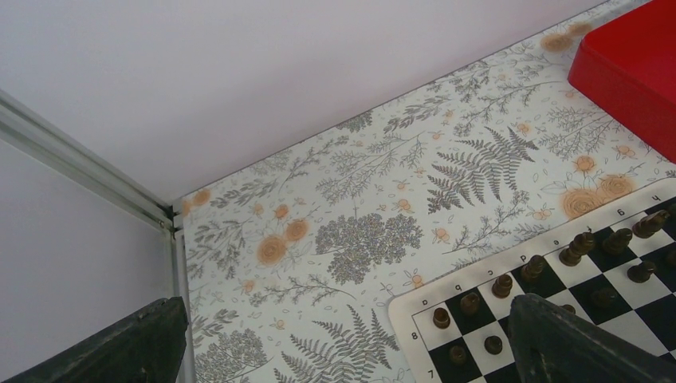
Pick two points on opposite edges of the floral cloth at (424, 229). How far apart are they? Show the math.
True span ≈ 56.9 cm
Edges: (193, 336), (633, 134)
Span in pixels = √((633 - 193)² + (336 - 134)²) = 484 px
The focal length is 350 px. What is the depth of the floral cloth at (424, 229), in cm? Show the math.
Distance from the camera = focal length · true span / span in pixels = 350 · 56.9 / 484 = 41.1 cm
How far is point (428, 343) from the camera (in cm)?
34.1
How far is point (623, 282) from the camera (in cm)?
32.3
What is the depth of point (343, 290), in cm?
39.2
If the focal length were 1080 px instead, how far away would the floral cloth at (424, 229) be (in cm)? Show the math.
Distance from the camera = focal length · true span / span in pixels = 1080 · 56.9 / 484 = 127.0 cm
